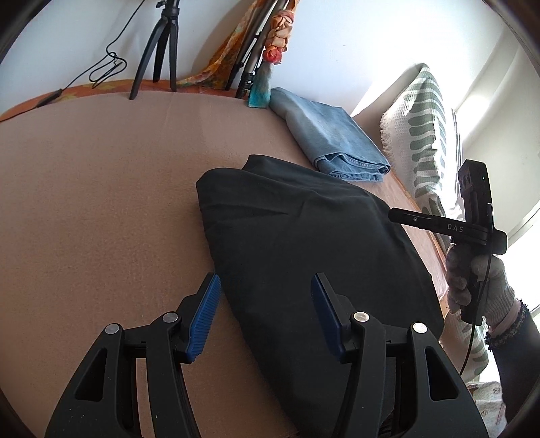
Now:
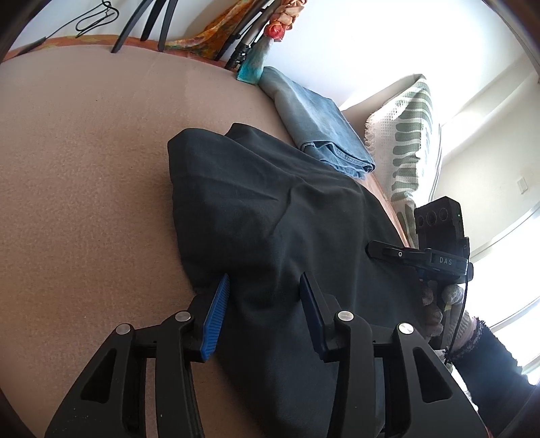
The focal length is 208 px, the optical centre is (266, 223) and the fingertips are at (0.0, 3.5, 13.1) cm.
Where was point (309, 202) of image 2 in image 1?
[321, 211]
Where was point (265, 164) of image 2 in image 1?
[278, 185]
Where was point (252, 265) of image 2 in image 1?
[268, 271]
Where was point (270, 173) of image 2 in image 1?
[283, 192]
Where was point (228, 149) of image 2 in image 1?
[245, 180]
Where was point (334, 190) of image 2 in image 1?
[345, 199]
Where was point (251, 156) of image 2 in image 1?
[265, 181]
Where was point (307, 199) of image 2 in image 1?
[319, 208]
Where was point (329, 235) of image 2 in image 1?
[341, 238]
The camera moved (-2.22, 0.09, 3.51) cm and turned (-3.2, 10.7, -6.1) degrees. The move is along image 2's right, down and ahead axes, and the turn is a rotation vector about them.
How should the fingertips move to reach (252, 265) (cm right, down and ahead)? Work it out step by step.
In image 1: (268, 271)
Lens distortion: small
Without the rotation = (268, 271) rotated by (3.2, -10.7, 6.1) degrees = (224, 258)
Disparity in x = 224 - 252 = -28 px
Pixels from centre = 224 - 266 = -42 px
Depth = (focal length · move right - pixels from centre · move ahead) / disparity = (208 · (-2.22) - (-42) · 3.51) / (-28) = (-461.76 - (-147.42)) / (-28) = -314.34 / (-28) = 11.2 cm
Right of the camera = (x - centre x) · depth / focal length = (252 - 266) · 11.2 / 208 = -0.8 cm
Down from the camera = (y - centre y) · depth / focal length = (265 - 223) · 11.2 / 208 = 2.3 cm
From the fingertips = (right, down, depth) - fingertips = (-0.8, 2.3, 11.2) - (0.0, 3.5, 13.1) = (-0.8, -1.2, -1.9) cm
Would the fingertips close on that exact spot? maybe
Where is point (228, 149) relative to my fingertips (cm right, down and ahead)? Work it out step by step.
In image 1: (245, 180)
Lens distortion: too large to triangulate
Depth by eye ≈ 14.1 cm
Right of the camera ≈ -2.7 cm
Down from the camera ≈ -5.3 cm
From the fingertips = (right, down, depth) - fingertips = (-2.7, -5.3, 14.1) - (0.0, 3.5, 13.1) = (-2.7, -8.8, 1.0) cm
Would the fingertips close on that exact spot? no
